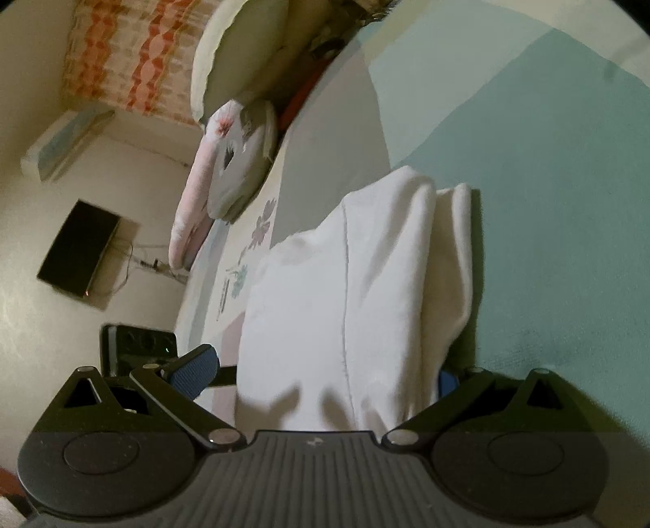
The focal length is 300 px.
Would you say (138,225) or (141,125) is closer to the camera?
(138,225)

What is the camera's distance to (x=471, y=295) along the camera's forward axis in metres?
0.127

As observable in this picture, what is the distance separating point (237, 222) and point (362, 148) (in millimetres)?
543

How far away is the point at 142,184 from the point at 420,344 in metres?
2.824

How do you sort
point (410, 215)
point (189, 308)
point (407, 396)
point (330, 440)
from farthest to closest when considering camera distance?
point (189, 308), point (410, 215), point (407, 396), point (330, 440)

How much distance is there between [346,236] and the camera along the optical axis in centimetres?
18.4

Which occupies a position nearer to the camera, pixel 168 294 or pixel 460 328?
pixel 460 328

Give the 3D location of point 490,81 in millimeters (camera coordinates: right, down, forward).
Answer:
(118, -133, 146)

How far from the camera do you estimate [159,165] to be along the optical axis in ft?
8.084

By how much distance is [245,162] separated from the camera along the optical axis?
642mm

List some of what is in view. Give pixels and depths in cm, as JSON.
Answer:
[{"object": "dark screen", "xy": [81, 247], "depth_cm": 171.8}, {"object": "grey cushion", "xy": [240, 162], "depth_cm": 66.2}]

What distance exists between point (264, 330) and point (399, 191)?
0.467 ft

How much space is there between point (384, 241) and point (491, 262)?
0.054 meters

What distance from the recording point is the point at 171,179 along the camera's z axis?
2489 millimetres

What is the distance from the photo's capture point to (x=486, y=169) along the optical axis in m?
0.139

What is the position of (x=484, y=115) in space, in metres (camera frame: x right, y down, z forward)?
(0.105, -0.102, 0.147)

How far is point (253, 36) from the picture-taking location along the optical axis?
485 millimetres

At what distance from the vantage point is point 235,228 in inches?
30.29
